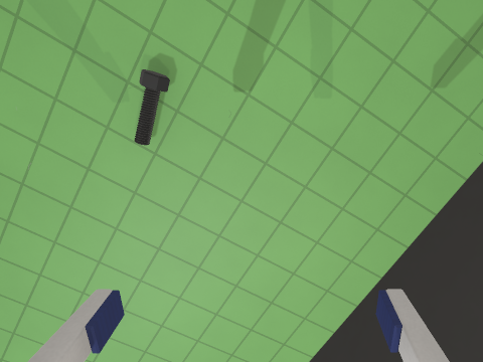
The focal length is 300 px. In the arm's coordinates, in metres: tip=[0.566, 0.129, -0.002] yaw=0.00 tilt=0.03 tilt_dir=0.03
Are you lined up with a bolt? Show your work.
Bolt: pixel (149, 104)
Spot straight below the gripper: (259, 195)
Gap right in the picture ≈ -0.055 m
Gap up in the picture ≈ 0.055 m
Picture right, in the arm's axes = (cos(yaw), sin(yaw)) = (cos(0.00), sin(0.00)) = (1.000, 0.000)
Picture up, in the arm's axes = (-sin(yaw), cos(yaw)) = (0.000, 1.000)
Move = gap right × picture right + gap up × picture up = -0.055 × (1.000, 0.000) + 0.055 × (0.000, 1.000) = (-0.055, 0.055) m
Target = tip + move = (0.566, 0.129) + (-0.055, 0.055) = (0.511, 0.184) m
Length of the move = √((-0.055)² + 0.055²) = 0.078 m
Lined up (within 0.02 m)? 0.078 ≥ 0.02, so no
